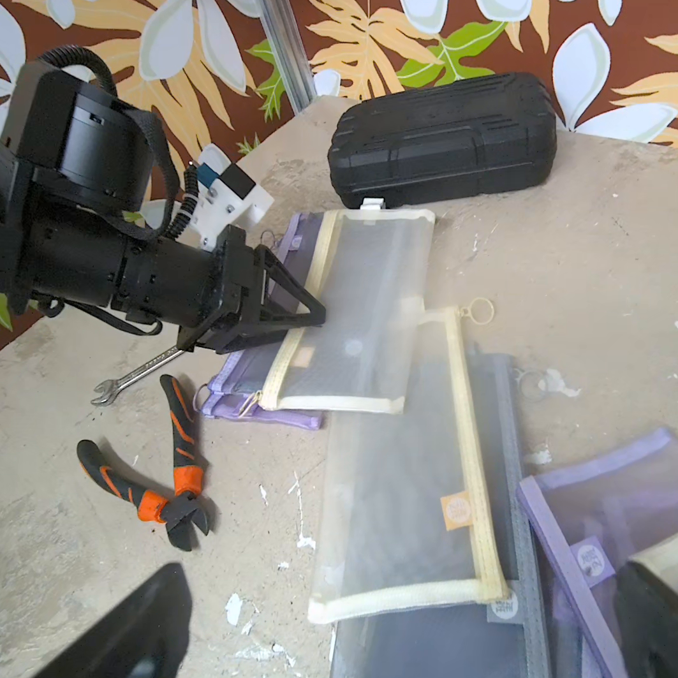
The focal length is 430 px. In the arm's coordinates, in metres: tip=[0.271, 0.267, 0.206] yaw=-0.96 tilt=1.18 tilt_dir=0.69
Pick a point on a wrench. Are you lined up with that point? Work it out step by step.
Wrench: pixel (111, 386)
Going straight down, the gripper lands at: (466, 675)
Error right in the image: about -0.332 m
Error up in the image: about 0.221 m
Image right, in the arm's axes = (cos(yaw), sin(yaw)) = (cos(-0.96), sin(-0.96)) = (0.574, -0.819)
Image up, in the arm's axes = (-sin(yaw), cos(yaw)) = (0.819, 0.574)
Move = error right * image right + error up * image up = -0.332 * (0.574, -0.819) + 0.221 * (0.819, 0.574) = (-0.010, 0.399) m
Goal = tip + move = (0.271, 0.267) + (-0.010, 0.399) = (0.261, 0.666) m
Length of the move = sqrt((-0.010)^2 + 0.399^2) = 0.399 m
Lined up (within 0.02 m)? 0.399 >= 0.02, so no
